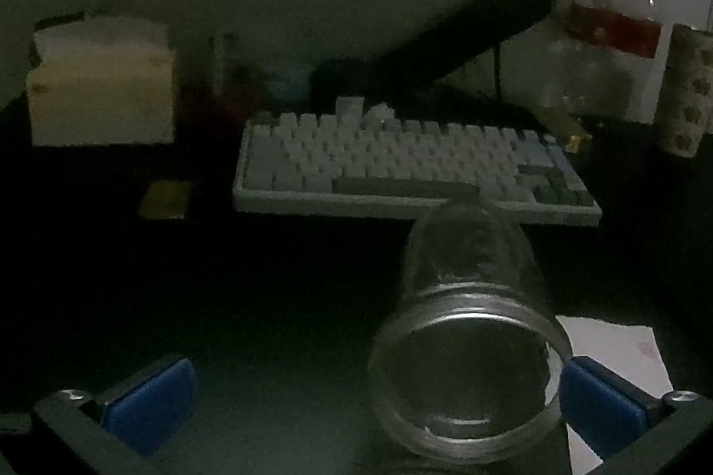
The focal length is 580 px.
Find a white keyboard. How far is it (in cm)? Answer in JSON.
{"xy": [355, 162], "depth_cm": 47.0}
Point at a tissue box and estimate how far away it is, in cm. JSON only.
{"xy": [108, 96], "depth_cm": 46.9}
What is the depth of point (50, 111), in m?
0.46
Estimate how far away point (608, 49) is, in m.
0.70
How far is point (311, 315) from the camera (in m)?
0.34
